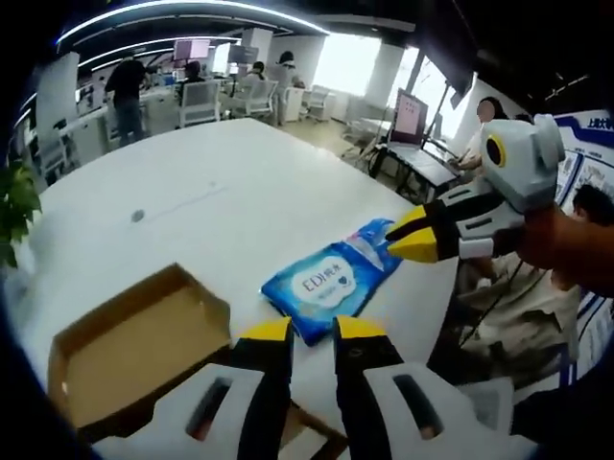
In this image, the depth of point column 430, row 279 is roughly 0.394 metres.
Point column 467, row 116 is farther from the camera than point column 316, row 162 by 2.000 metres.
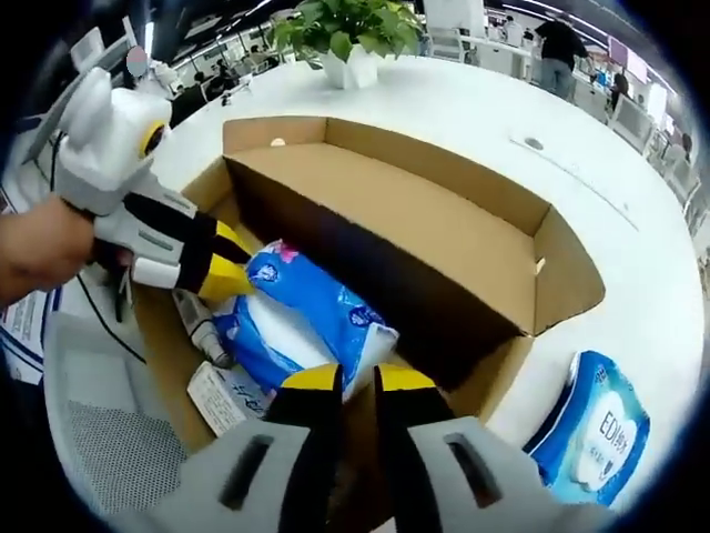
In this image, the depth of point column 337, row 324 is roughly 0.135 metres.
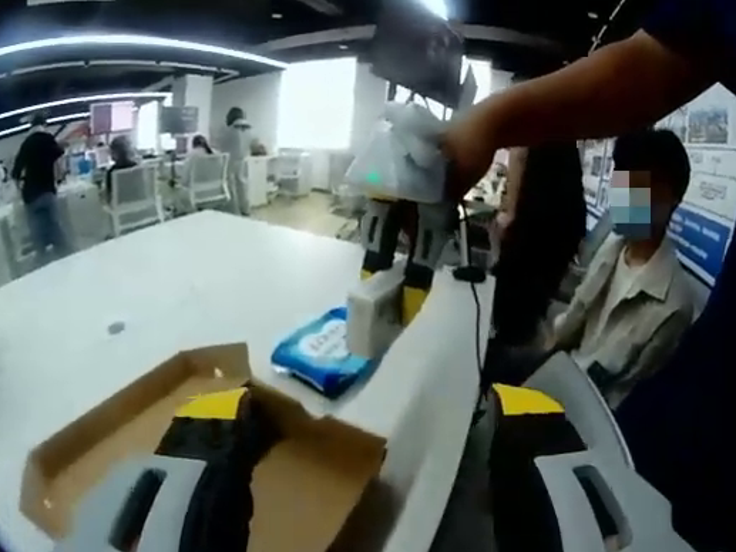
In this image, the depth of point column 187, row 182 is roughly 2.641 metres.
